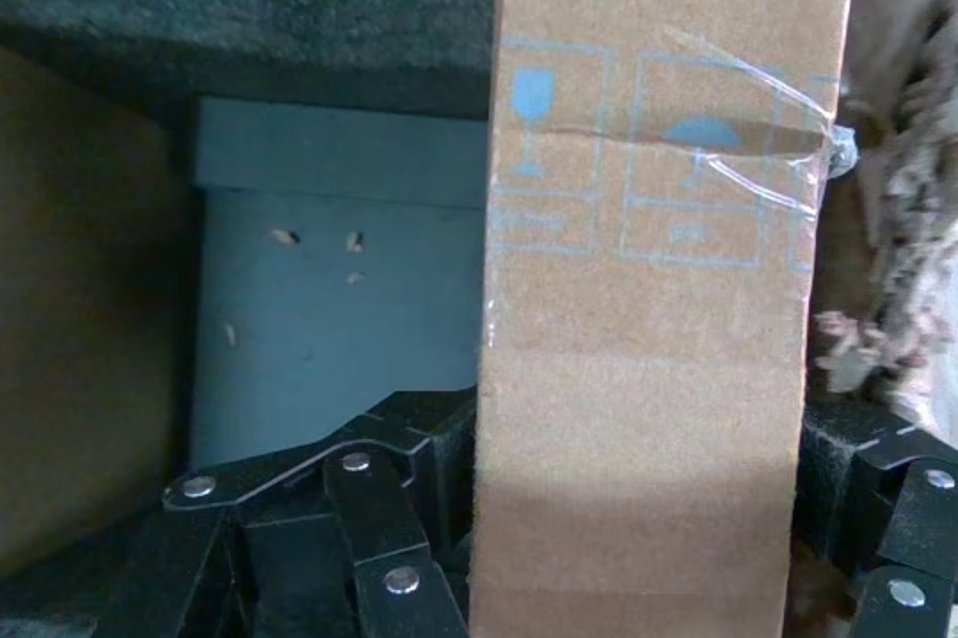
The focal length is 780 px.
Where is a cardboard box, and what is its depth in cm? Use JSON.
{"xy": [672, 4], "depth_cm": 11.5}
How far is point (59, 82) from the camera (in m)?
0.33
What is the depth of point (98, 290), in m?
0.36
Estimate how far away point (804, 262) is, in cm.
12.1
